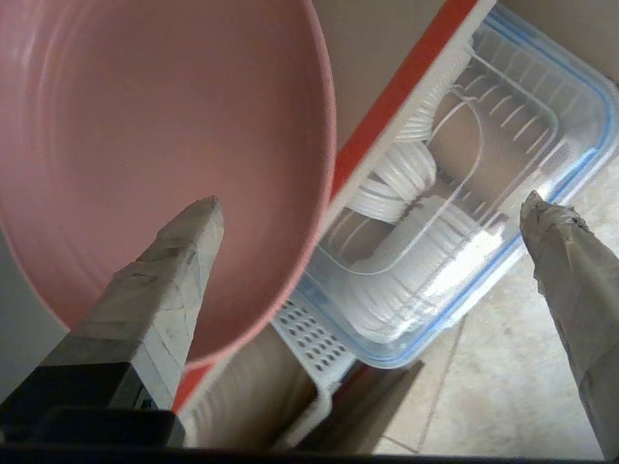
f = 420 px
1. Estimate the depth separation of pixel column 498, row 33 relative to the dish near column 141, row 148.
That's about 88 mm.
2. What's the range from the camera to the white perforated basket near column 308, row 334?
It's roughly 499 mm from the lens.
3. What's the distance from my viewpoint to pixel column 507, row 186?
Its depth is about 318 mm.
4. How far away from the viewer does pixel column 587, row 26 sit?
Around 280 mm.
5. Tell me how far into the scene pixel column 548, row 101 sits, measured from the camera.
Roughly 290 mm from the viewpoint.
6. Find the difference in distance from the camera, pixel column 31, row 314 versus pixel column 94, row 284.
It's 56 mm deeper.
